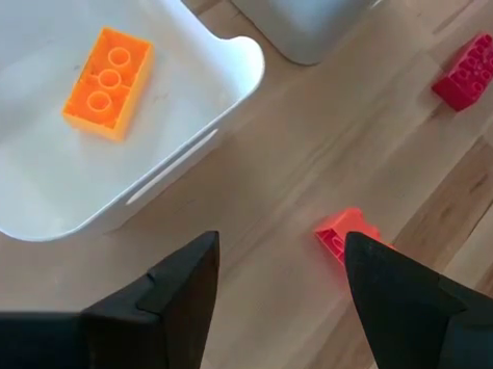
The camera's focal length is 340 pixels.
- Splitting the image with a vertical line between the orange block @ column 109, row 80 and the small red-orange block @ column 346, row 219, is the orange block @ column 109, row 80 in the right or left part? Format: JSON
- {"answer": "left"}
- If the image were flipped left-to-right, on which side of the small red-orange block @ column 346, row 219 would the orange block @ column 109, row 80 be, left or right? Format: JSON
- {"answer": "right"}
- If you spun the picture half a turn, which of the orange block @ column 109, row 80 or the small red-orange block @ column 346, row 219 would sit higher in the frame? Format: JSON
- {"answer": "the small red-orange block"}
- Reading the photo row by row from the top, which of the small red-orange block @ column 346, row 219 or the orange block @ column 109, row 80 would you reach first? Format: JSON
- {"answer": "the orange block"}
